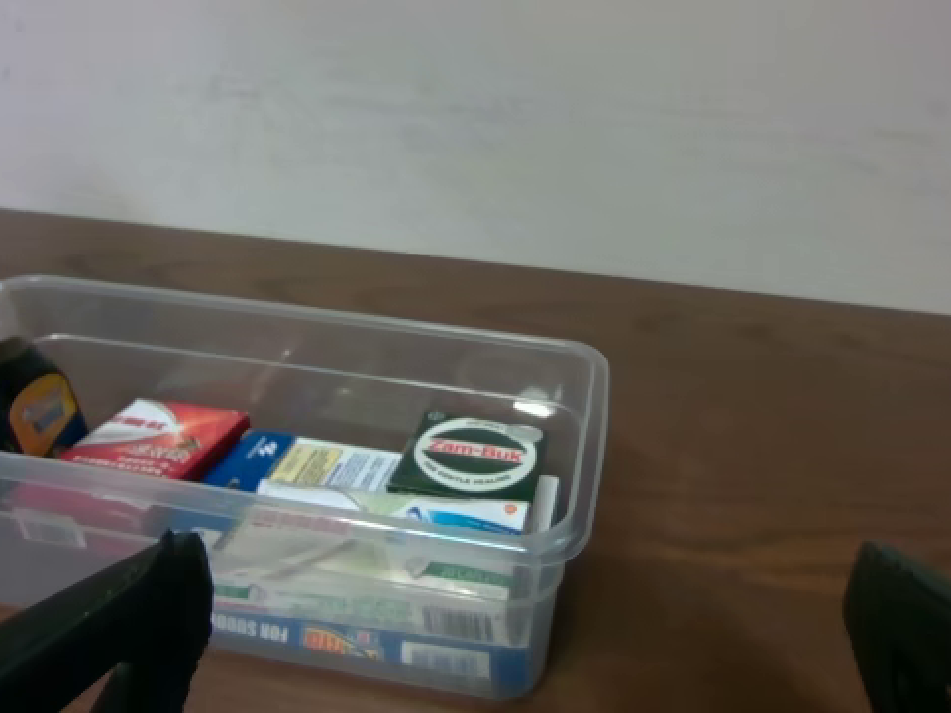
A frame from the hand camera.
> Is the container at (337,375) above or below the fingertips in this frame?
Above
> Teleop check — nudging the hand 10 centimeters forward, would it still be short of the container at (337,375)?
Yes
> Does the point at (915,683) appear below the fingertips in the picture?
Yes
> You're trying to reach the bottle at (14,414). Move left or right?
left
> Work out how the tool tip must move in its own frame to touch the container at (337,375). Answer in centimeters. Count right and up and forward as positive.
-10, -8, 23
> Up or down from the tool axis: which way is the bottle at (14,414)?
down
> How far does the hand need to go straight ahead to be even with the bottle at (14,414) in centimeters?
19
